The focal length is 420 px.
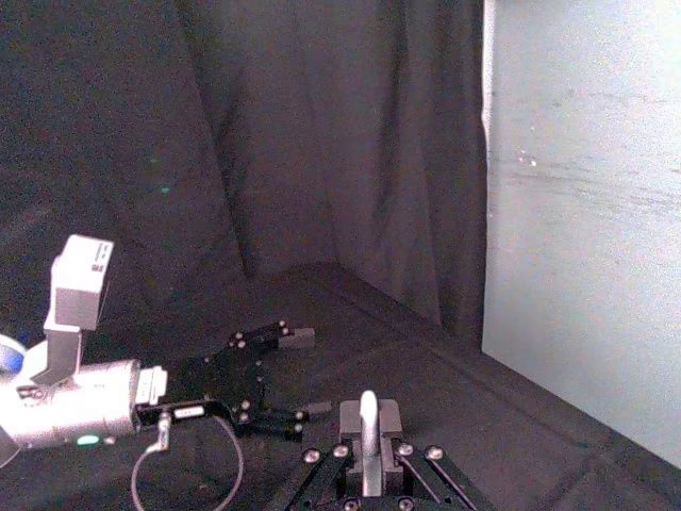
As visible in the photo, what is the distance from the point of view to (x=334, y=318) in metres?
0.649

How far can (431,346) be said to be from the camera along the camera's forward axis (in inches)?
21.87

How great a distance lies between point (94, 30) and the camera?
58.0 cm

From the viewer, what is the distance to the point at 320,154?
2.559 feet

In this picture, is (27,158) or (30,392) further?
(27,158)

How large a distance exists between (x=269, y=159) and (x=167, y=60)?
0.723 feet

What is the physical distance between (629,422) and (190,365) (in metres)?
0.739

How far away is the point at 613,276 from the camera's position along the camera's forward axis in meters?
0.664

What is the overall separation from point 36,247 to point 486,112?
79.5 cm

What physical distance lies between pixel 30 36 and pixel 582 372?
1.014 metres

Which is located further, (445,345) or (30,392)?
(445,345)

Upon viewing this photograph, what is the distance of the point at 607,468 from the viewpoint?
1.198 feet

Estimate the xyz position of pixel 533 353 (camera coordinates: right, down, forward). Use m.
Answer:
(0.391, 0.198, 0.842)

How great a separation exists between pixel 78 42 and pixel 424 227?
65.3 centimetres

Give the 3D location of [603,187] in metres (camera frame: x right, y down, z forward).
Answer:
(0.407, -0.105, 0.641)

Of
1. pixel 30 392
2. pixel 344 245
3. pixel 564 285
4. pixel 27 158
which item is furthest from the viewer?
pixel 344 245

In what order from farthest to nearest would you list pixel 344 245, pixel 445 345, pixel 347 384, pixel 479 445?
pixel 344 245 → pixel 445 345 → pixel 347 384 → pixel 479 445

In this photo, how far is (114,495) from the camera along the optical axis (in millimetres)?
386

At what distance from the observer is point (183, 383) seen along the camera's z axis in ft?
1.099

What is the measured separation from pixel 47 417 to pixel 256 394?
147 mm

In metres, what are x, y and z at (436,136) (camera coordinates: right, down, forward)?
(0.182, -0.224, 0.787)

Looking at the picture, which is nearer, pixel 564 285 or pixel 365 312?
pixel 365 312

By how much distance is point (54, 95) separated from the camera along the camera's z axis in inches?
23.15
